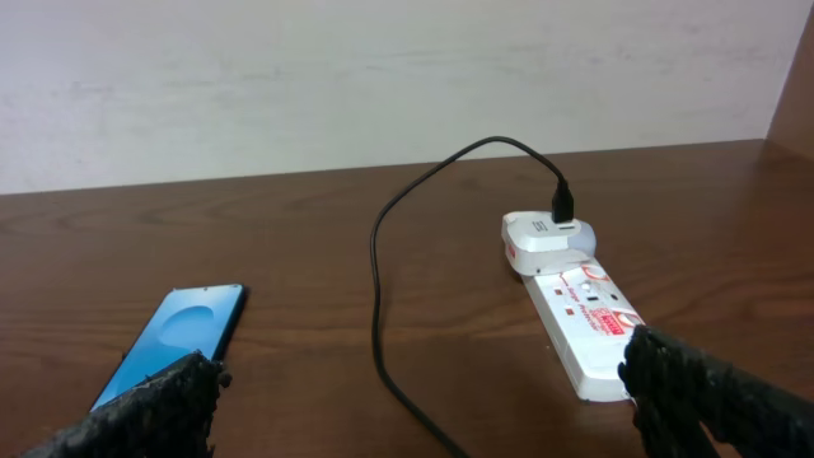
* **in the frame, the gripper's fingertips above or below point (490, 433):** Above
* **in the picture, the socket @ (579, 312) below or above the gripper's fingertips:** Above
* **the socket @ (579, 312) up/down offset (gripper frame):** Down 10.6 centimeters
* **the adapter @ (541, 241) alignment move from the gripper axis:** Right 10.6 centimeters / down 7.2 centimeters
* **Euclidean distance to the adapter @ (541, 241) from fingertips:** 25.3 centimeters
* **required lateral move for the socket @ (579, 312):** Right
